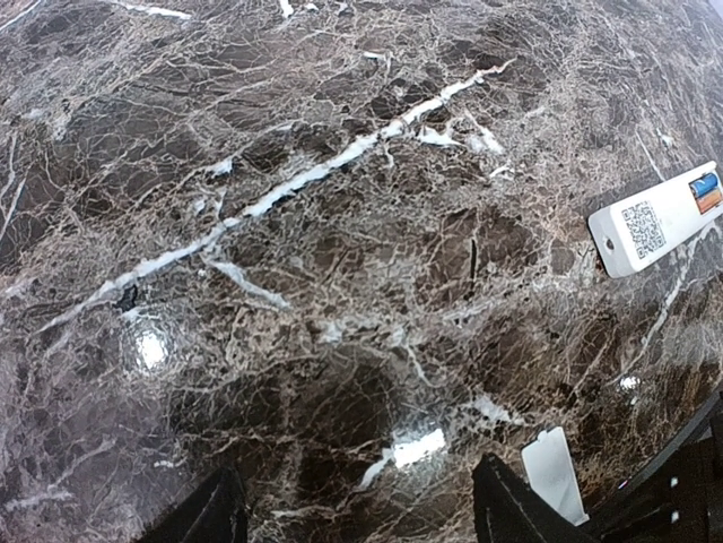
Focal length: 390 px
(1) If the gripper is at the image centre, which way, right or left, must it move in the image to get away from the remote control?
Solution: left
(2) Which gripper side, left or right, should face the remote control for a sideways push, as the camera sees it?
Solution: right
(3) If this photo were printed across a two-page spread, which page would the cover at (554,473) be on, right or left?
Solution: right
